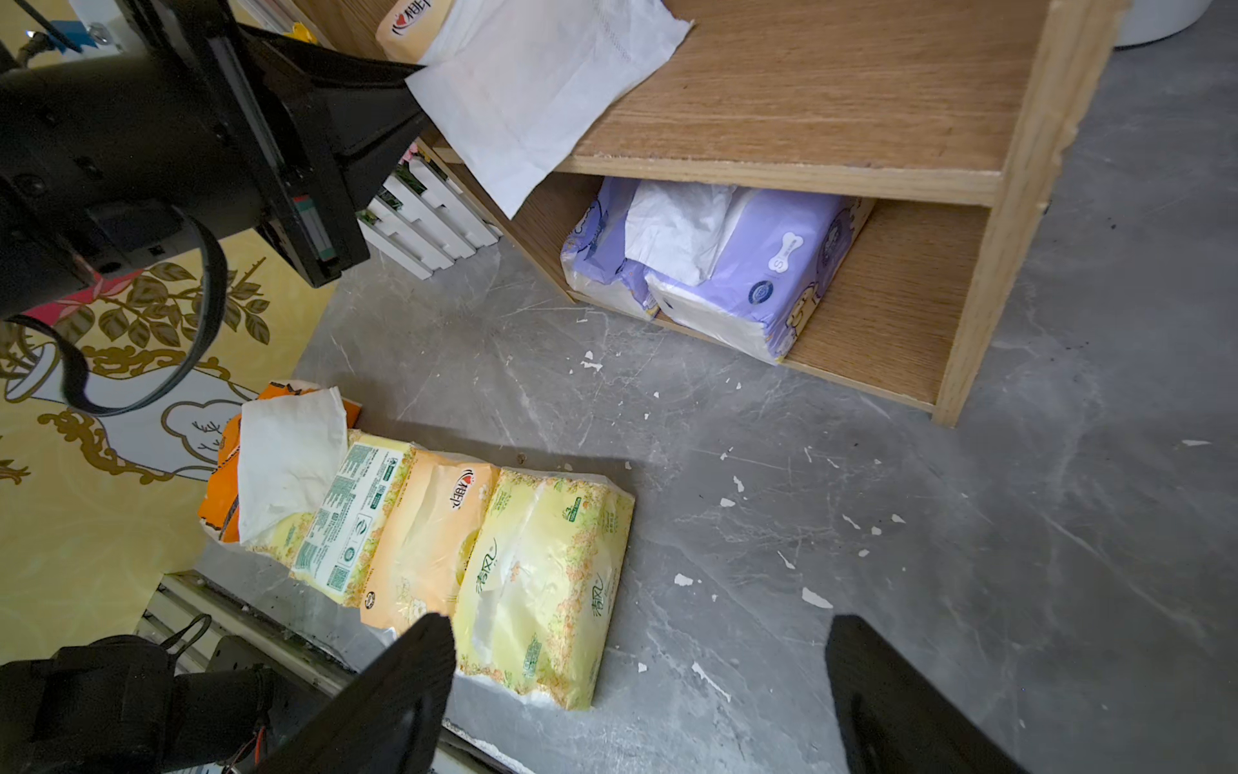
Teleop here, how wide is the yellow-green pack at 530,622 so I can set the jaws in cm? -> 9.6 centimeters
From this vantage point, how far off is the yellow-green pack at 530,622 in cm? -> 25.5 centimeters
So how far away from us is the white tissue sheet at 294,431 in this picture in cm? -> 39.9 centimeters
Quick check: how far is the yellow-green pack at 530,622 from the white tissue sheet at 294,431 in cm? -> 30.4 centimeters
